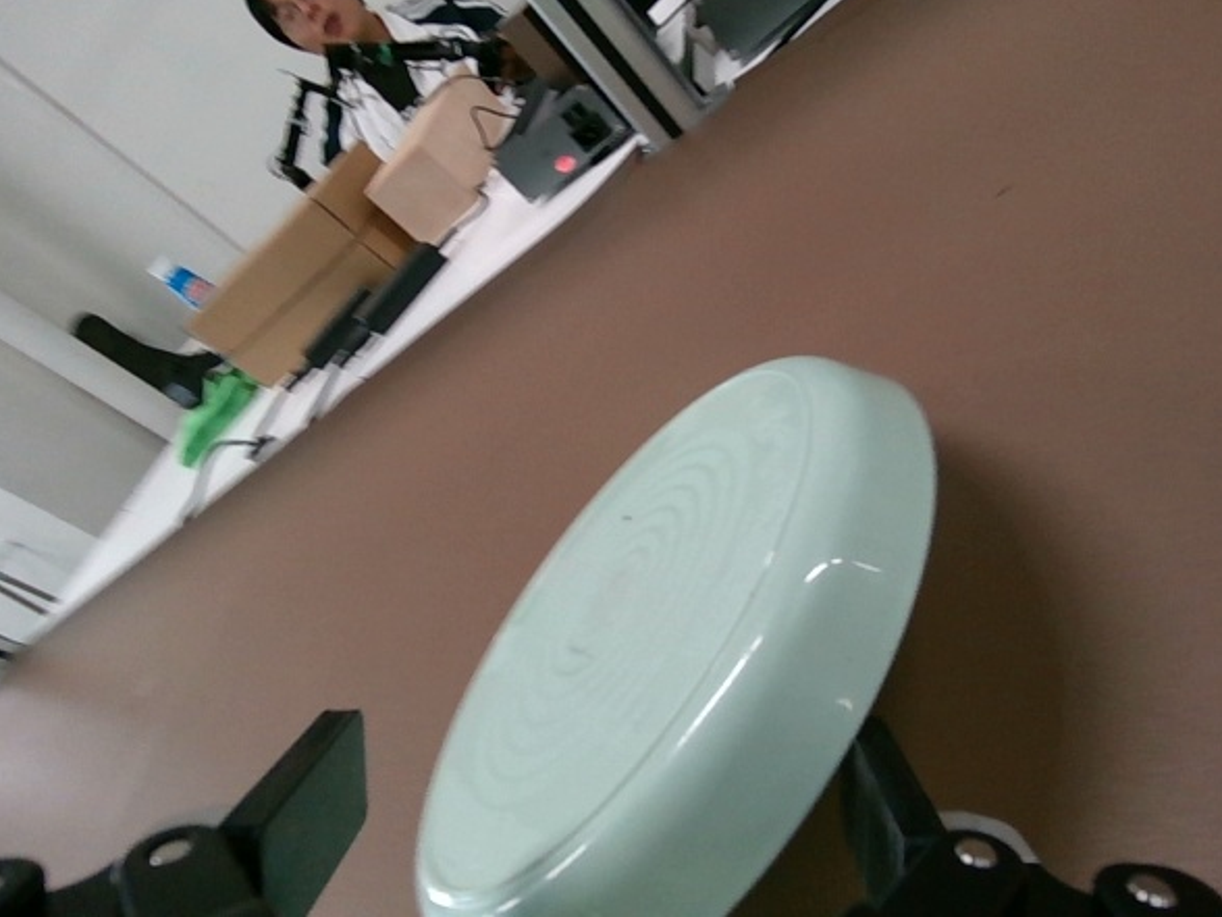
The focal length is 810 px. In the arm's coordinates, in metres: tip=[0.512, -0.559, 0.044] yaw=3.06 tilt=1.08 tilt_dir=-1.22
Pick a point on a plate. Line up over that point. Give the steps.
Plate: at (691, 626)
Where the gripper would land: (608, 734)
Error right in the picture ≈ 0.022 m
Error up in the picture ≈ 0.017 m
Picture right, in the arm's axes = (cos(yaw), sin(yaw)) = (cos(3.06), sin(3.06)) = (-0.997, 0.082)
Picture up, in the arm's axes = (-sin(yaw), cos(yaw)) = (-0.082, -0.997)
Move = error right * picture right + error up * picture up = 0.022 * (-0.997, 0.082) + 0.017 * (-0.082, -0.997) = (-0.023, -0.015) m
New position = tip + move = (0.512, -0.559) + (-0.023, -0.015) = (0.489, -0.574) m
Length of the move = sqrt((-0.023)^2 + (-0.015)^2) = 0.027 m
Lined up already (within 0.02 m)? 0.027 >= 0.02, so no
